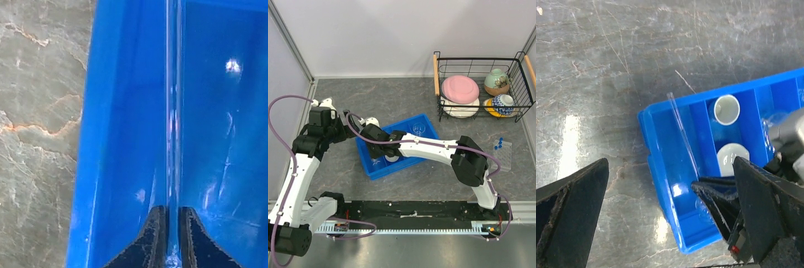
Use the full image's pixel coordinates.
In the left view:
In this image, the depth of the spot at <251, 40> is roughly 202 mm.
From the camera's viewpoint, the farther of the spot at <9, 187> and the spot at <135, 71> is the spot at <9, 187>.
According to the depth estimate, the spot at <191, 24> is 214 mm from the camera.
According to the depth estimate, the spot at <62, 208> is 265 mm from the camera.
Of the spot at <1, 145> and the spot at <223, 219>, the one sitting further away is the spot at <1, 145>.
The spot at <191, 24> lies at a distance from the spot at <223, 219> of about 121 mm.
